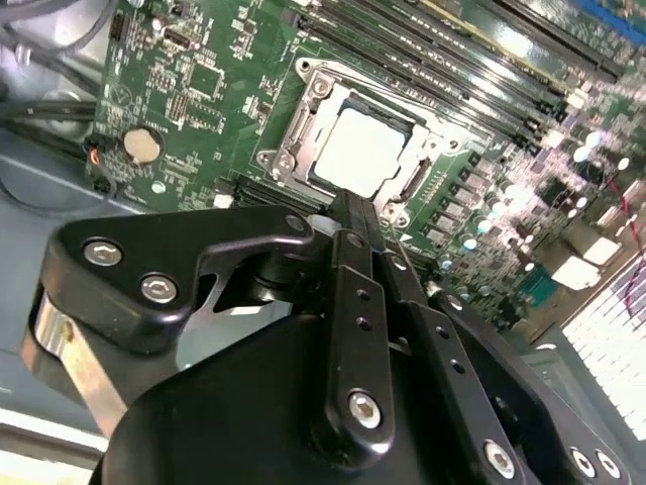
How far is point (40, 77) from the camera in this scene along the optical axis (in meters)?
0.231

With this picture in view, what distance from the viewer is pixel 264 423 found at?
0.200ft

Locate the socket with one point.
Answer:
[142,146]

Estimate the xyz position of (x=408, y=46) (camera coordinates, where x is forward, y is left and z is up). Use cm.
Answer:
(20.1, -4.4, 9.8)

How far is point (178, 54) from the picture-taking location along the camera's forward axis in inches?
8.18

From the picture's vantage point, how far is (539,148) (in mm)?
212

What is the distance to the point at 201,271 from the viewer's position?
3.38 inches

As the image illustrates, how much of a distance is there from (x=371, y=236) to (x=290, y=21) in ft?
0.424

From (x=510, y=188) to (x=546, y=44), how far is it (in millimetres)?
76

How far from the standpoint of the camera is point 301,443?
0.061 m

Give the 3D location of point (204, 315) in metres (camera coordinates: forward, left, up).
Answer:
(0.095, 0.028, -0.018)

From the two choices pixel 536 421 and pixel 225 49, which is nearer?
pixel 536 421

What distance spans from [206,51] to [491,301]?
0.803ft

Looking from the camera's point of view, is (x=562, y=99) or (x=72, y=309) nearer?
(x=72, y=309)

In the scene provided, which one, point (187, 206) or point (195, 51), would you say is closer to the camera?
point (195, 51)

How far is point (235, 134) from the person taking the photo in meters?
0.229

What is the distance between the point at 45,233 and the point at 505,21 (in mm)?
254

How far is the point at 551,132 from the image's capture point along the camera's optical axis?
207 millimetres
